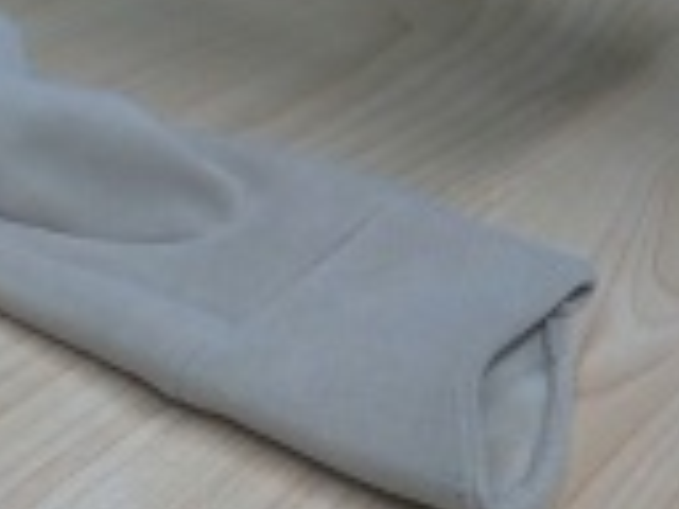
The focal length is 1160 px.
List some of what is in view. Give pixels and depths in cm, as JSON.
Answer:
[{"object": "flat glove", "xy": [135, 235], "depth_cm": 25.4}]

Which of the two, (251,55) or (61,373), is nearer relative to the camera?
(61,373)

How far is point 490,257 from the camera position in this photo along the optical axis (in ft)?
0.862

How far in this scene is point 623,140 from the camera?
1.051ft

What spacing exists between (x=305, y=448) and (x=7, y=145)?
0.108 meters

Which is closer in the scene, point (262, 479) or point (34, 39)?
point (262, 479)

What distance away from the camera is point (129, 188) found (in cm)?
26.4

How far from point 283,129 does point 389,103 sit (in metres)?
0.036

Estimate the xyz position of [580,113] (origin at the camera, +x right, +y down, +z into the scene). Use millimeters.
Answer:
(64, -38, 334)

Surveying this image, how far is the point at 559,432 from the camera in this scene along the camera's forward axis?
210 mm

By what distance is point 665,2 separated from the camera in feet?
1.358

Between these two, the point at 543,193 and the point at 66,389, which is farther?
the point at 543,193

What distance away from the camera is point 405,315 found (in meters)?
0.240

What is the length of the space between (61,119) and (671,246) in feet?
0.463

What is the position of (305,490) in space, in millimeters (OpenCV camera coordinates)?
(-6, 39, 192)

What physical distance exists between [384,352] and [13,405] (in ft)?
0.236

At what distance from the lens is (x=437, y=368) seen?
224 millimetres

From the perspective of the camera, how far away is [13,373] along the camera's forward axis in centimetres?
20.8
